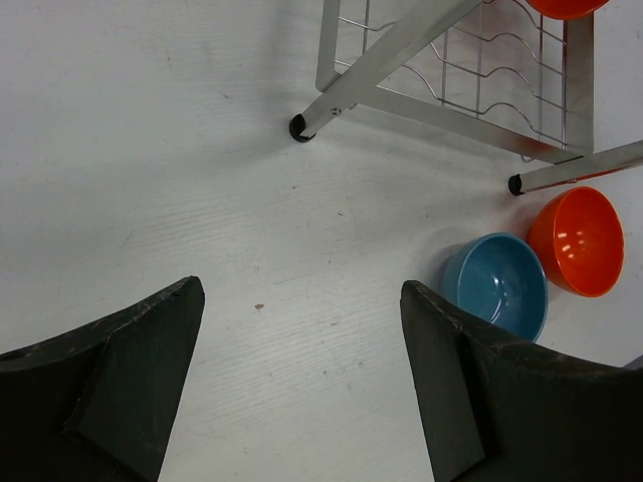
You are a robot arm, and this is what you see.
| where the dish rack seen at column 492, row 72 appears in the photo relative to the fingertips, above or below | above |
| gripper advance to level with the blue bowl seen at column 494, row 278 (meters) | 0.147 |
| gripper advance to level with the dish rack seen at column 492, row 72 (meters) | 0.343 |
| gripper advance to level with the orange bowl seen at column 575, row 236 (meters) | 0.201 |
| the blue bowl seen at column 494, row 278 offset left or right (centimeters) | right: 18.9 |
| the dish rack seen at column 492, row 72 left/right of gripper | right |
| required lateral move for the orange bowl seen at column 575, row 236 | right |
